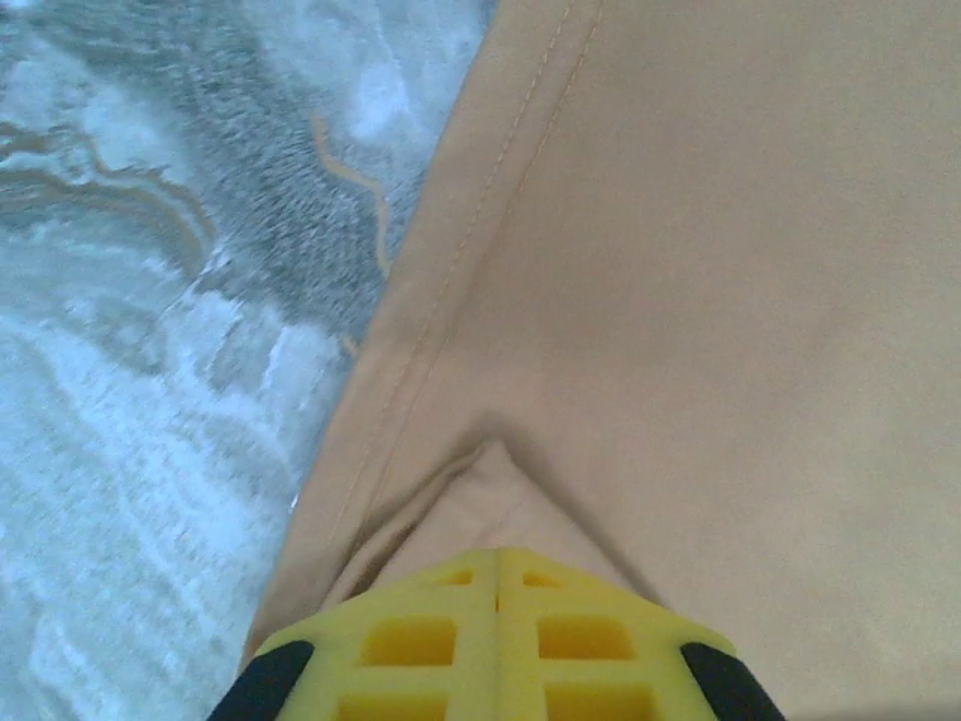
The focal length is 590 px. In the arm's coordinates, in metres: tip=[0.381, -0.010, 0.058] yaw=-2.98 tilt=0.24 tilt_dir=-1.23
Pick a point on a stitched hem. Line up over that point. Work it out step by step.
Stitched hem: at (496, 197)
Going straight down, the gripper lands at: (504, 475)
Error right in the picture ≈ -0.002 m
Error up in the picture ≈ 0.061 m
Picture right, in the arm's axes = (cos(yaw), sin(yaw)) = (cos(-2.98), sin(-2.98)) = (-0.987, -0.161)
Picture up, in the arm's axes = (-sin(yaw), cos(yaw)) = (0.161, -0.987)
Move = error right × picture right + error up × picture up = -0.002 × (-0.987, -0.161) + 0.061 × (0.161, -0.987) = (0.012, -0.060) m
Goal = tip + move = (0.381, -0.010) + (0.012, -0.060) = (0.393, -0.070) m
Distance to move = √(0.012² + (-0.060)²) = 0.061 m
Lined up before the move (within 0.02 m)? 0.061 ≥ 0.02, so no
